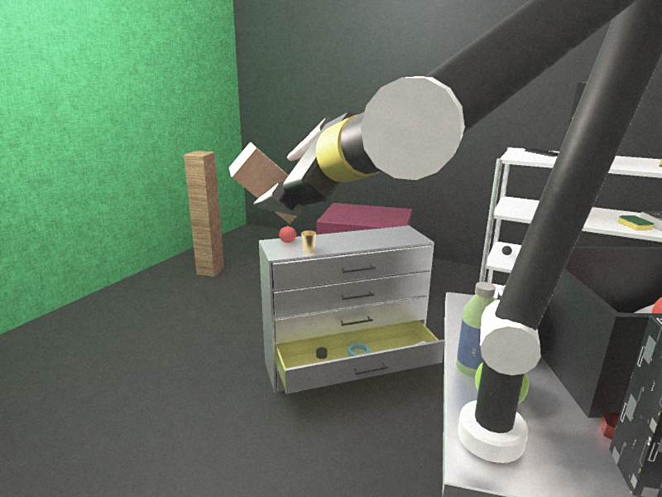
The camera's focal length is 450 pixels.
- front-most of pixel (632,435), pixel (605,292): pixel (632,435)
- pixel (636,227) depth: 1.62 m
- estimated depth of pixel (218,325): 2.67 m
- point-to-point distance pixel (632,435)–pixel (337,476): 1.34 m
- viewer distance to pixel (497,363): 0.54 m
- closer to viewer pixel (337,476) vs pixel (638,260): pixel (638,260)
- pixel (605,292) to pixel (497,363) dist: 0.47 m
